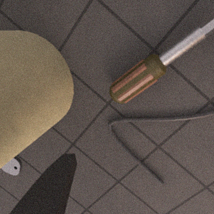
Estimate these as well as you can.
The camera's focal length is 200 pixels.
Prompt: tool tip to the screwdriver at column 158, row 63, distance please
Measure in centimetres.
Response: 6.0

